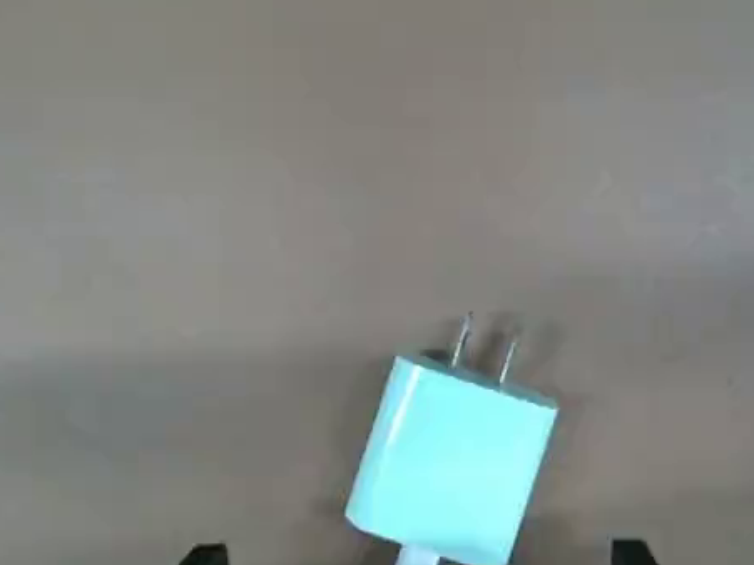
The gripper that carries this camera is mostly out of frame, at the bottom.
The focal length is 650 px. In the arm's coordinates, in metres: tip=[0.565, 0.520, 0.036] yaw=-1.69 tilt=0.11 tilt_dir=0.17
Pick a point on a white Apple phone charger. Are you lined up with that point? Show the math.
White Apple phone charger: pixel (452, 463)
Spot straight below the gripper: (426, 545)
Error right in the picture ≈ 0.006 m
Error up in the picture ≈ 0.021 m
Picture right, in the arm's axes = (cos(yaw), sin(yaw)) = (cos(-1.69), sin(-1.69)) = (-0.119, -0.993)
Picture up, in the arm's axes = (-sin(yaw), cos(yaw)) = (0.993, -0.119)
Move = error right * picture right + error up * picture up = 0.006 * (-0.119, -0.993) + 0.021 * (0.993, -0.119) = (0.020, -0.008) m
Goal = tip + move = (0.565, 0.520) + (0.020, -0.008) = (0.585, 0.512) m
Length of the move = sqrt(0.020^2 + (-0.008)^2) = 0.022 m
Lined up (within 0.02 m)? 0.022 >= 0.02, so no
